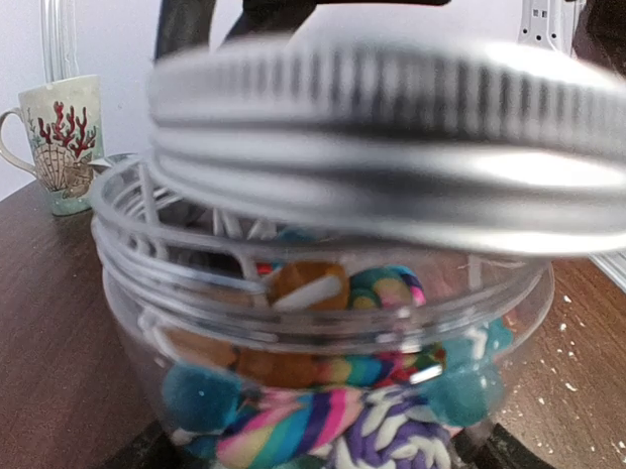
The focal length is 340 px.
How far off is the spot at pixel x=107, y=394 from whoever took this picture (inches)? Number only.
5

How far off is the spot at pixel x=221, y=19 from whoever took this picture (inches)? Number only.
19

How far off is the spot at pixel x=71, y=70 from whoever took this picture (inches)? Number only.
20

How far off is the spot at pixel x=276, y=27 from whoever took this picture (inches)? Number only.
4

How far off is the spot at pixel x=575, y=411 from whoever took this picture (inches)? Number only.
4

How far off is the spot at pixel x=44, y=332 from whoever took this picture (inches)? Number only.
6

